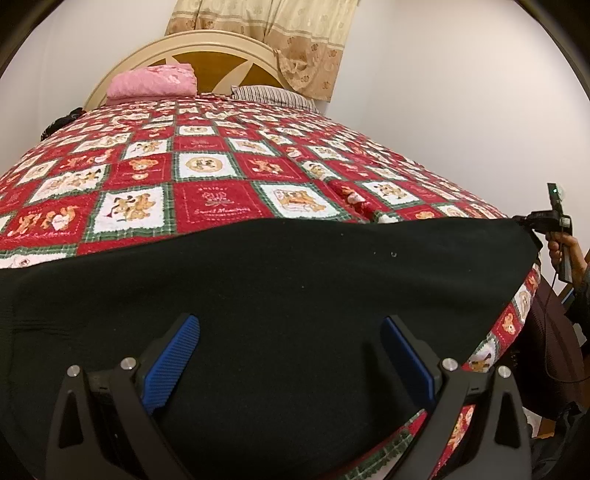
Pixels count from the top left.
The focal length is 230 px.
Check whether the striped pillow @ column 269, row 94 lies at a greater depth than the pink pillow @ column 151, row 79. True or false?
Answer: true
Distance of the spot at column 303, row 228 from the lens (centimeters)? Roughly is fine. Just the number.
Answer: 17
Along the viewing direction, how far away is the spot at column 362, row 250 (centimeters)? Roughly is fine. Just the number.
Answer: 17
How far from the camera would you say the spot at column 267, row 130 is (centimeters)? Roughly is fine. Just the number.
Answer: 52
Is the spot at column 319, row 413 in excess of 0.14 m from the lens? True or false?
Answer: false
